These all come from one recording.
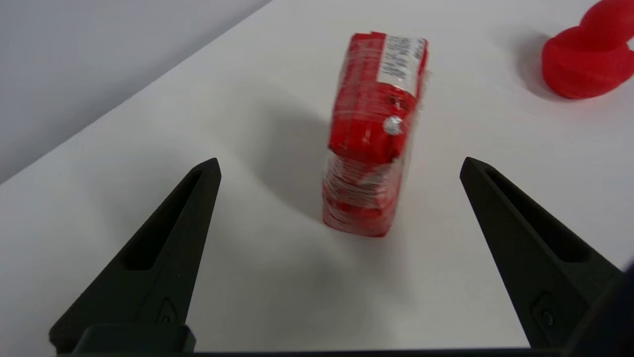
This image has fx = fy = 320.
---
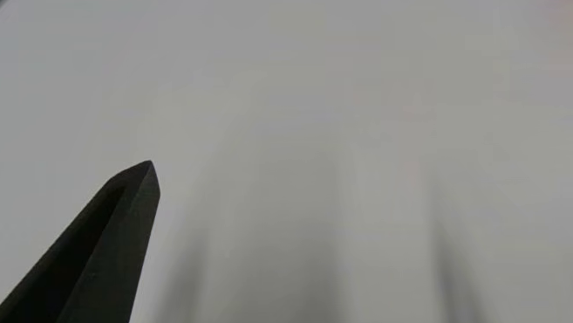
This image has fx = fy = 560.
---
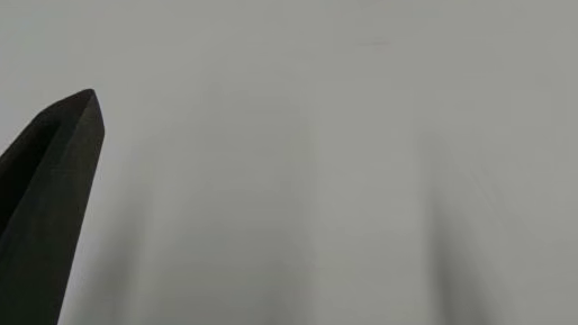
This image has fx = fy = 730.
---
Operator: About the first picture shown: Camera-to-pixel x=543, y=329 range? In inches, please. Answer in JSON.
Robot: {"value_in": 3}
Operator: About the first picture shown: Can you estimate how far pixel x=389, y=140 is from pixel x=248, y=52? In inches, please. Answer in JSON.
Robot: {"value_in": 7}
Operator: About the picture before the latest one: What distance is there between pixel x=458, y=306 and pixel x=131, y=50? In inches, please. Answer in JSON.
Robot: {"value_in": 10}
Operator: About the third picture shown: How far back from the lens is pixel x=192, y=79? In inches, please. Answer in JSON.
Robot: {"value_in": 12}
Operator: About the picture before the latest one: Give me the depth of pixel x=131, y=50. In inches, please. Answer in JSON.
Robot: {"value_in": 15}
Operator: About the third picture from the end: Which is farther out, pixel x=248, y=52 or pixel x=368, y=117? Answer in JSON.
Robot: {"value": "pixel x=248, y=52"}
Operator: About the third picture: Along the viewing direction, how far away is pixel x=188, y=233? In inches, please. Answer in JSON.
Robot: {"value_in": 10}
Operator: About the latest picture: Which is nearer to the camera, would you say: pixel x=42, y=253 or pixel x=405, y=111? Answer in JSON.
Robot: {"value": "pixel x=42, y=253"}
